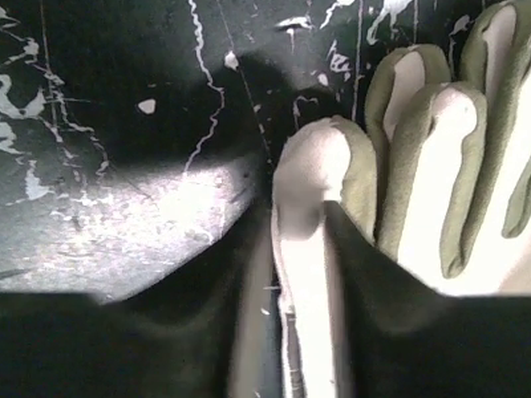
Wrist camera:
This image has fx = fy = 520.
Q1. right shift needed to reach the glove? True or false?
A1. True.

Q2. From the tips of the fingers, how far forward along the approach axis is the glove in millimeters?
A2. 18 mm.

